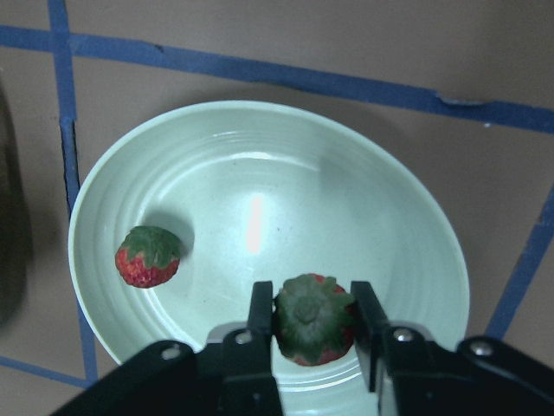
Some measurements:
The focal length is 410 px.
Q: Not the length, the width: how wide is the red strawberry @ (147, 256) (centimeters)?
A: To grasp the red strawberry @ (147, 256), the gripper must open about 3.1 cm.
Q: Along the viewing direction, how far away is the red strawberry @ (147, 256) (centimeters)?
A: From where the picture was taken, the red strawberry @ (147, 256) is about 19.7 cm away.
